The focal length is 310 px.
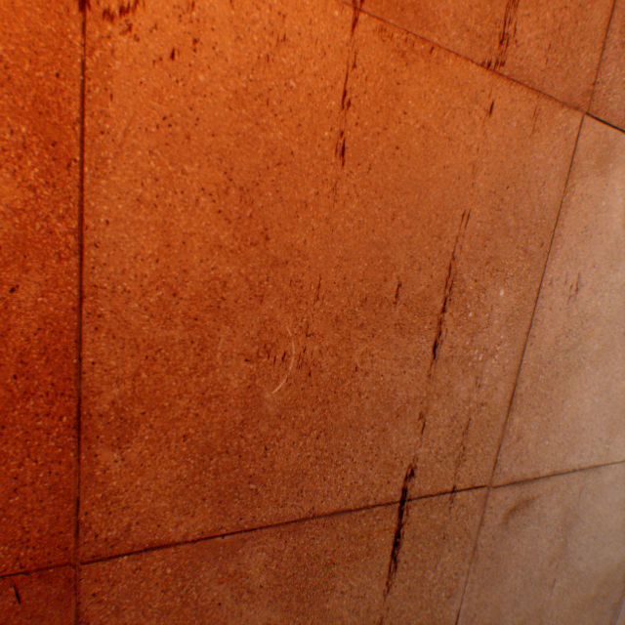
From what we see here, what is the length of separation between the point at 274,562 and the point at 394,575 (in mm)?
551

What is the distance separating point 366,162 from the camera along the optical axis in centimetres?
87

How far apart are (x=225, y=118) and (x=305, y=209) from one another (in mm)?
279

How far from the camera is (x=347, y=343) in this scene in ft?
3.18

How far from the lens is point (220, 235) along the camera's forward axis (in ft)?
2.57

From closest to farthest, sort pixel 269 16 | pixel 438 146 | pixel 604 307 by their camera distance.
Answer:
pixel 269 16
pixel 438 146
pixel 604 307

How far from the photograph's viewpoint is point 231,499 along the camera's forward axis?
941 mm

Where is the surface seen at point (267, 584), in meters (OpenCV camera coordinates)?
(-0.15, 0.91, 1.05)

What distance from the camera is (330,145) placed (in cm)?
83

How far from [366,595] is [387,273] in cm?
126

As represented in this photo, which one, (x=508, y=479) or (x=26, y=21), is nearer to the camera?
(x=26, y=21)

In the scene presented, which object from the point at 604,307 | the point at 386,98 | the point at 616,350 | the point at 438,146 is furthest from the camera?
the point at 616,350

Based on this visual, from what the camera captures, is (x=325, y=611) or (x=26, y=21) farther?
(x=325, y=611)

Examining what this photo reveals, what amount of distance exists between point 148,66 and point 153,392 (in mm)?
744

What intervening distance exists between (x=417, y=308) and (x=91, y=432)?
98cm

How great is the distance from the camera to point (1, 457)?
0.72 metres

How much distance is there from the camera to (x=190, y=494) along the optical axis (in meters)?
0.89

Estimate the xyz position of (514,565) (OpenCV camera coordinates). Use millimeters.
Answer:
(997, 1253, 1545)

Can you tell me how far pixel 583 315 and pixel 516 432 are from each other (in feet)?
1.89

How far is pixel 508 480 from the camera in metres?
1.39

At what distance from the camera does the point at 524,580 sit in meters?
1.61

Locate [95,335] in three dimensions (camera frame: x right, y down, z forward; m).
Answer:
(-0.51, 0.05, 0.73)
